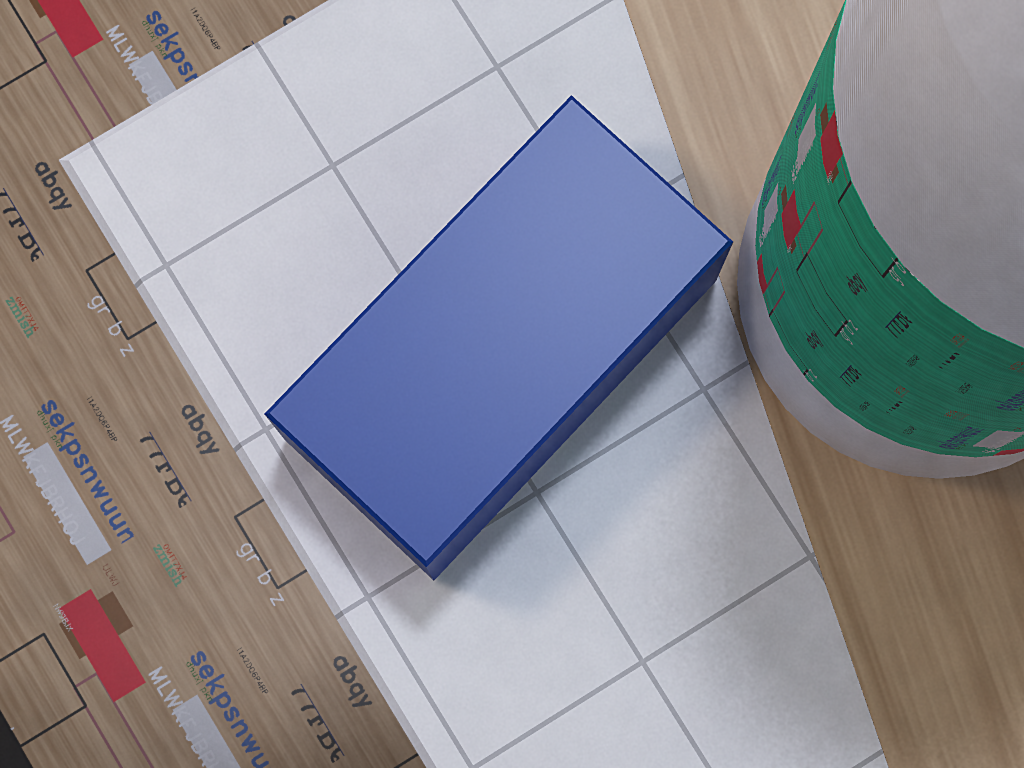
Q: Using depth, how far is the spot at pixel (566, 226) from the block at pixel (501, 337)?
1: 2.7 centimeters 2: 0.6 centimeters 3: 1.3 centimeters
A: 1: 2.7 centimeters
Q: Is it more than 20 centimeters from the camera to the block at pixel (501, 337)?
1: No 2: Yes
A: 2: Yes
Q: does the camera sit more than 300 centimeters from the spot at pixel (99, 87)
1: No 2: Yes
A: 1: No
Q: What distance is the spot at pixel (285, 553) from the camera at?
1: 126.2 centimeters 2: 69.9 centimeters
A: 1: 126.2 centimeters
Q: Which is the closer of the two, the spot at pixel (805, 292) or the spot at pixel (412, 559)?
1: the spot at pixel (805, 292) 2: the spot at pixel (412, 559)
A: 1: the spot at pixel (805, 292)
